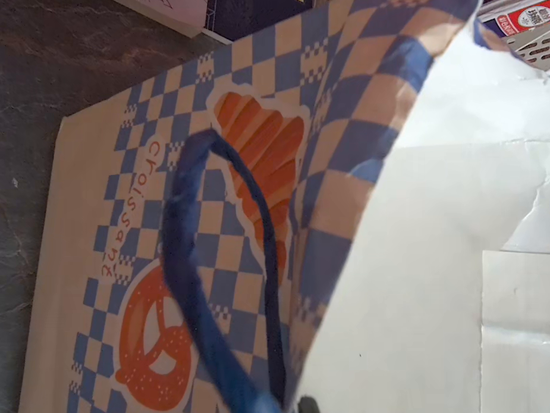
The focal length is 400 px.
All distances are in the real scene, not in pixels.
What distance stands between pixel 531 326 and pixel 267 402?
255mm

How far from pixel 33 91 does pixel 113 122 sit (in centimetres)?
10.2

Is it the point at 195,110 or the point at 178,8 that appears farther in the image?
the point at 178,8

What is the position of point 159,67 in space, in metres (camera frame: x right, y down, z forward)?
(-0.099, -0.111, 0.342)

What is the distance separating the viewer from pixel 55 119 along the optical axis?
29.0cm

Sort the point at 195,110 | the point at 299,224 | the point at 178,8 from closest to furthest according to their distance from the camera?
the point at 299,224, the point at 195,110, the point at 178,8

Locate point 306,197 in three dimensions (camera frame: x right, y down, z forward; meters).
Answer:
(0.007, -0.002, 0.088)

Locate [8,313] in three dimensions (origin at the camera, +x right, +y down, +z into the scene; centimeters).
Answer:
(-17.4, 6.5, 27.1)

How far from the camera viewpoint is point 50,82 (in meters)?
0.289

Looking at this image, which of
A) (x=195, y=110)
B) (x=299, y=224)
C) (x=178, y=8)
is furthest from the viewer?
(x=178, y=8)

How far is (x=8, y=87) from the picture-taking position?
0.893 feet

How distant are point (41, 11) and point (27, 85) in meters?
0.052

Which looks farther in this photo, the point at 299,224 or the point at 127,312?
the point at 127,312

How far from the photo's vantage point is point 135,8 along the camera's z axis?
32.4 centimetres

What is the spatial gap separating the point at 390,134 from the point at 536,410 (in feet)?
0.932

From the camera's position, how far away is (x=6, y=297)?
27.0 cm

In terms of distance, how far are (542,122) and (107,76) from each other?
0.986 feet

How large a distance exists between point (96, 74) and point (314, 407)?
29.6 centimetres

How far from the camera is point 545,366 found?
266 mm

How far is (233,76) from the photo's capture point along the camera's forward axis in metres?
0.153

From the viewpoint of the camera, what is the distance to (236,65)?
153 millimetres

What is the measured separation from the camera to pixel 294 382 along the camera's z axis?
0.266 ft
